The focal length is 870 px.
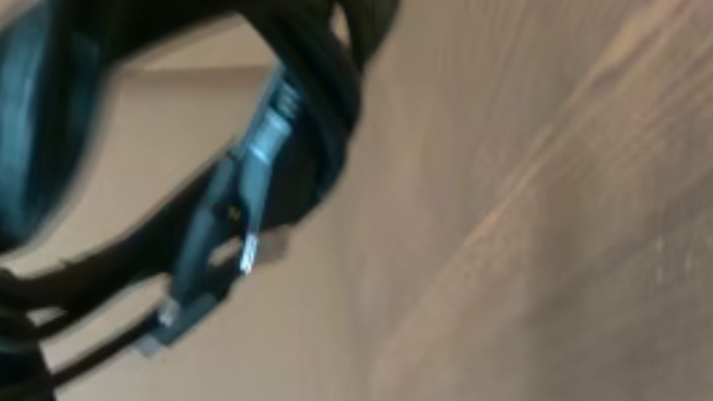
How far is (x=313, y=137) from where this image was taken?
163mm

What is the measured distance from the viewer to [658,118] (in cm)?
33.0

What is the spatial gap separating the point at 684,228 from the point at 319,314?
2.422 ft

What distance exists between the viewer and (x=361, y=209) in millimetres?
915

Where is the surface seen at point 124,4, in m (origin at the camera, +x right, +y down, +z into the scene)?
(-0.031, -0.026, 0.113)

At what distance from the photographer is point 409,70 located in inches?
26.67

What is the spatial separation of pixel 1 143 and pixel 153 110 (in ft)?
3.217

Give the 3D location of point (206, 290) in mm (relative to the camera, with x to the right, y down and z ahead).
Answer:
(-33, 20, 190)

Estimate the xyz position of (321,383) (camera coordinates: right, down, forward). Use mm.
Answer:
(-42, 214, 1001)

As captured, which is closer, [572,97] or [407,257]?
[572,97]

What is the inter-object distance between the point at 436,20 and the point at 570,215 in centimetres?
22.6

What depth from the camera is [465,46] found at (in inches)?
21.31

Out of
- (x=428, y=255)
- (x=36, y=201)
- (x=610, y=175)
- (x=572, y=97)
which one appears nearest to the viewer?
(x=36, y=201)

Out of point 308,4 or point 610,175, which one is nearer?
point 308,4

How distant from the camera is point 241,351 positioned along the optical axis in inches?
39.50

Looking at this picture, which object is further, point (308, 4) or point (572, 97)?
point (572, 97)

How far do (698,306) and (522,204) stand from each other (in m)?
0.166

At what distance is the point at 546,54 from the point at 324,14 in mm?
302

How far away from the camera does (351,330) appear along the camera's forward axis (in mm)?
1025

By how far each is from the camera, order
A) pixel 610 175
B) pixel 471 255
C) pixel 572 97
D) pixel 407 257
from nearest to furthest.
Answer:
pixel 610 175
pixel 572 97
pixel 471 255
pixel 407 257

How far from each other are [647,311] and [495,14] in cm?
20.2

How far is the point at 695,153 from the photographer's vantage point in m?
0.309

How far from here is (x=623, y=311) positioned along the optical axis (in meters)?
0.370
